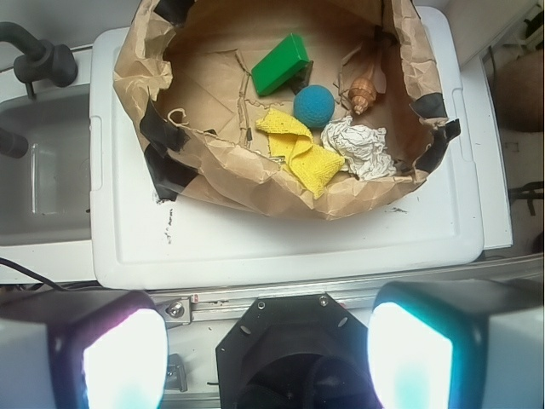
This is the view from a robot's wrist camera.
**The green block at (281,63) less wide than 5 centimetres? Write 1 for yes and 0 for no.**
1

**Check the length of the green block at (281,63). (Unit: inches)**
2.5 inches, roughly.

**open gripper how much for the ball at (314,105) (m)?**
My estimate is 0.041 metres.

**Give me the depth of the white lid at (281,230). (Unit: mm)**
Around 286 millimetres.

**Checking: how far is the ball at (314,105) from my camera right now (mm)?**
Depth: 270 millimetres.

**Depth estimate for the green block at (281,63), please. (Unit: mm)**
I'd say 273 millimetres.

